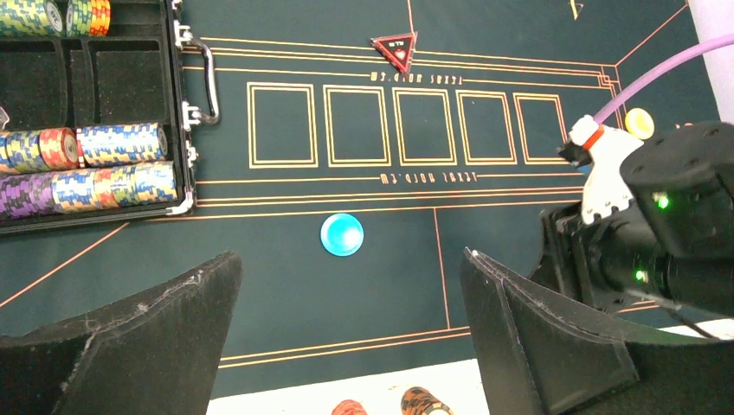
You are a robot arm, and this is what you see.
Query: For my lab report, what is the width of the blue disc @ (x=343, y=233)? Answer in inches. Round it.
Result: 2 in
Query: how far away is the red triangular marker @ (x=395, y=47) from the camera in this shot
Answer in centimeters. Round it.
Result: 50 cm
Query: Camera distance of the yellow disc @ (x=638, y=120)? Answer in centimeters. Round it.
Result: 58 cm
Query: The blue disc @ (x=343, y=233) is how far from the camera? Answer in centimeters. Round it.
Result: 44 cm
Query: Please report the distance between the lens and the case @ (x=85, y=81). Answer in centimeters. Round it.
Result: 40 cm
